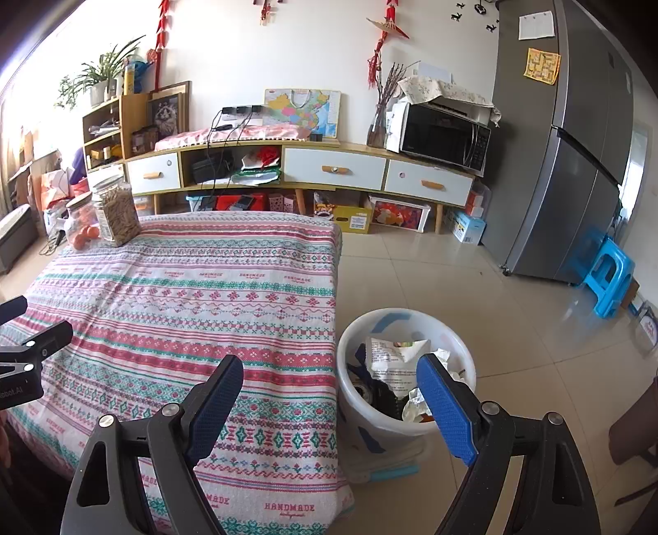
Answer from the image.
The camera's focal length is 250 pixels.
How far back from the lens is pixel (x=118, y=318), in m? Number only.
0.27

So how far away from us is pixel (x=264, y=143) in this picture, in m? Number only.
0.99

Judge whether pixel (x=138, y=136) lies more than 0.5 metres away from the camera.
Yep

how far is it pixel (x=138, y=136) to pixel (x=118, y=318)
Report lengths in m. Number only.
1.34

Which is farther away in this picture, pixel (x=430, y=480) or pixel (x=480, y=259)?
pixel (x=480, y=259)

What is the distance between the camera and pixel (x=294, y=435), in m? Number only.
0.21

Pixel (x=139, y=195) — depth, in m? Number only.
1.06

